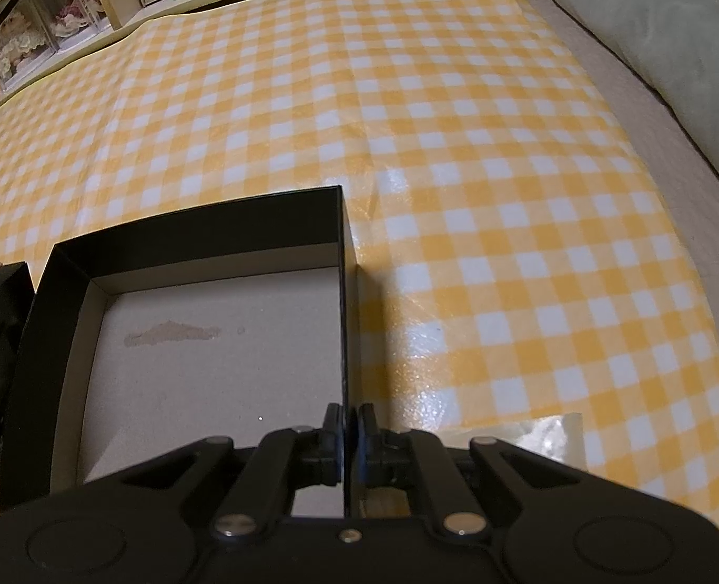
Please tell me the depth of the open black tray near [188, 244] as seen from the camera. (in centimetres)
19.7
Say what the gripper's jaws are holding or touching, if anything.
The side wall of the black box
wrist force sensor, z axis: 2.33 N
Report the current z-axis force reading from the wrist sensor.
The wrist sensor's z-axis force reading is 2.33 N.
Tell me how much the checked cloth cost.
I can't tell the cloth's price from a photo.
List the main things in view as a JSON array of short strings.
["open black box with a grey inside", "yellow-and-white checked cloth", "black gripper", "shiny translucent sheet or packet", "clear cases with pale contents", "pale grey-green padded object"]
